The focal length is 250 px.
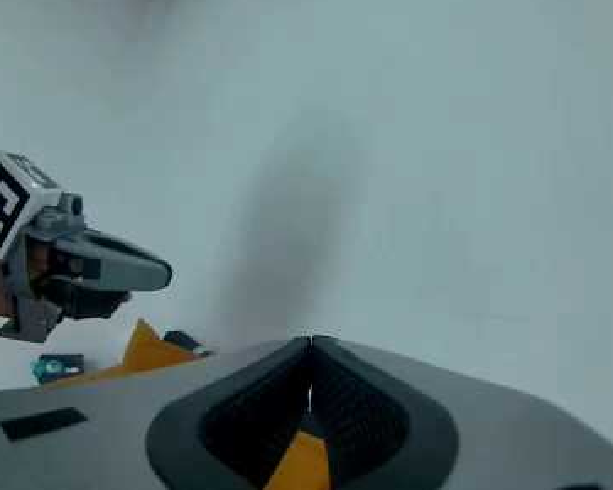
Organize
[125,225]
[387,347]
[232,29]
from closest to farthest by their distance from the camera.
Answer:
[387,347], [232,29], [125,225]

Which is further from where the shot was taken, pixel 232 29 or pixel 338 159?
pixel 232 29

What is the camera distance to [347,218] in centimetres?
56.8

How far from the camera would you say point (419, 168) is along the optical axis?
47.0 centimetres

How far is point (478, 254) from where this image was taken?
42.8cm

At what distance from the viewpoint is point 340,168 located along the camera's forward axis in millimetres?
565

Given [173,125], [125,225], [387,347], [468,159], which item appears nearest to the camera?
[468,159]

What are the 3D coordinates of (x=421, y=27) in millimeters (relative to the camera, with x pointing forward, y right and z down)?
(417, 258, -480)

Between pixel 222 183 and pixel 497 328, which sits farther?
pixel 222 183

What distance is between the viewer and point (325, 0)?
53.1cm

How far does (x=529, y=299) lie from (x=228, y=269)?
2.519 ft

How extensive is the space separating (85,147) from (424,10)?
1567mm

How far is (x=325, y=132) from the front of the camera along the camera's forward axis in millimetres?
577

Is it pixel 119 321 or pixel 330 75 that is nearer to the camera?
pixel 330 75

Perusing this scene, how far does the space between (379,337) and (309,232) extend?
29.2 cm

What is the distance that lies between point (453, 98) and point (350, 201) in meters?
0.311

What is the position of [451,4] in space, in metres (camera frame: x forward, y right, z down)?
(0.368, 0.326, -0.527)

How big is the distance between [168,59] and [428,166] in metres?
1.257

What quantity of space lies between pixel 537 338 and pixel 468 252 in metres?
0.222

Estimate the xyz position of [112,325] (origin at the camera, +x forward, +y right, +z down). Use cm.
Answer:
(127.5, -111.5, 49.1)

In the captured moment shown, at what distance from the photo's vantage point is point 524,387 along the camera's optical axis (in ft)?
1.282

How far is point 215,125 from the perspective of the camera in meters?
0.781

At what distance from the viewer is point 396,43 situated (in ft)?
1.487
